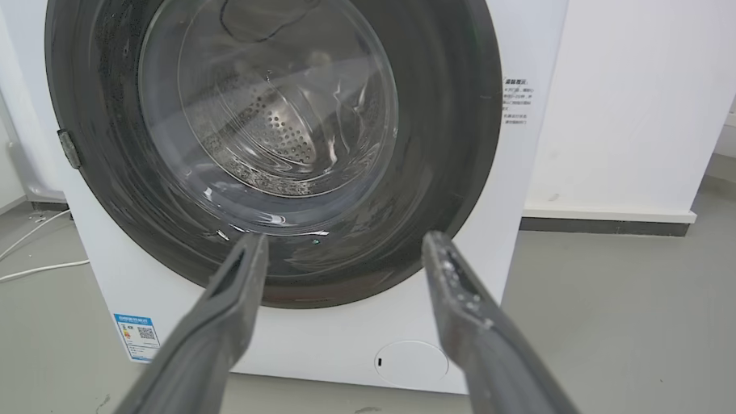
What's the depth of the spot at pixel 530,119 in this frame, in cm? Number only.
43.9
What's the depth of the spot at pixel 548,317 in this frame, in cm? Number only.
87.9
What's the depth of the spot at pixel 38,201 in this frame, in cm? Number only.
127.9
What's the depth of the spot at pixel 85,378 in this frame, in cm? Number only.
69.1
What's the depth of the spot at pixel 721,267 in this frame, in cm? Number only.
104.6
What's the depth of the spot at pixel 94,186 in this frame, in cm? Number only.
47.6
